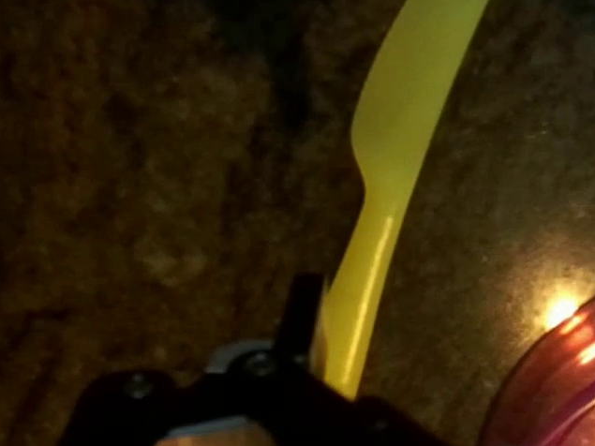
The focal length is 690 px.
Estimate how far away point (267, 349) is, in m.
0.119
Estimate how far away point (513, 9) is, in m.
0.177
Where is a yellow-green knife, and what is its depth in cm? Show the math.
Location: (407, 92)
Edges: (351, 121), (427, 148)
Apparent size = sqrt((427 - 351)^2 + (148 - 121)^2) = 81 px
Actual size ≈ 2.3 cm
Distance = focal length * actual size / apparent size = 690 * 2.3 / 81 = 19.6 cm
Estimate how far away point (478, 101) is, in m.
0.188
